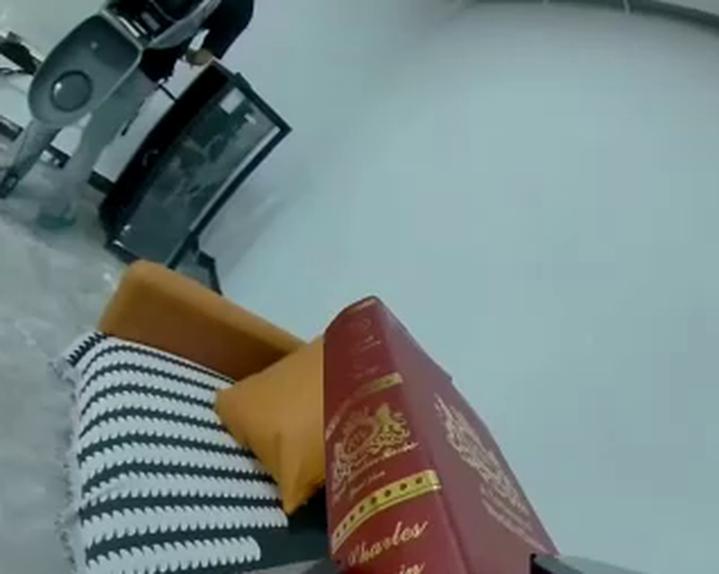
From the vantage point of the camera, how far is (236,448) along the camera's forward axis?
56.7cm

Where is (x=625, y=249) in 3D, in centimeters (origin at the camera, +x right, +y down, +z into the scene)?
(62.2, -13.0, 69.2)

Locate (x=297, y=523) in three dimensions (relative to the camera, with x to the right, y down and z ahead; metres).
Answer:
(-0.125, 0.394, 0.499)

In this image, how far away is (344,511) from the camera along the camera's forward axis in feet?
0.341

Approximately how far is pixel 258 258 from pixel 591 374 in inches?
65.60

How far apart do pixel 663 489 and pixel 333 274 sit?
1235 millimetres

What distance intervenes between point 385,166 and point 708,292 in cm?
130.1

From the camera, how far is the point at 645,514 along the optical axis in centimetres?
37.9

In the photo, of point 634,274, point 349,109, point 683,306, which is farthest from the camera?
point 349,109

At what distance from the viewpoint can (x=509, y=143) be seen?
1.137m

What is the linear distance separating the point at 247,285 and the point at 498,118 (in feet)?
4.519

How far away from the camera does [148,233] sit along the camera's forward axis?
1.664m

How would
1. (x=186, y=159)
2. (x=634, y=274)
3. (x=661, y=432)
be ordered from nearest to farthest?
(x=661, y=432)
(x=634, y=274)
(x=186, y=159)

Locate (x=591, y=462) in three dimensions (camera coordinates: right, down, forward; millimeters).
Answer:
(445, 319, 497)

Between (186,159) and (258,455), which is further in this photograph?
(186,159)

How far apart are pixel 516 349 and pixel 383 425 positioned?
0.715 m

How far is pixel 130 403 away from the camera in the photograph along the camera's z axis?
19.79 inches

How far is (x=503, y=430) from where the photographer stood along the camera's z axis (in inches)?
25.62

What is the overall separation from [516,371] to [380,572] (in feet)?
2.374

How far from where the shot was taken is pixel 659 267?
0.616 metres

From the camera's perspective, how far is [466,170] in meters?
1.194

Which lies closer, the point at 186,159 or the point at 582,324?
the point at 582,324

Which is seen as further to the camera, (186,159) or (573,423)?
(186,159)
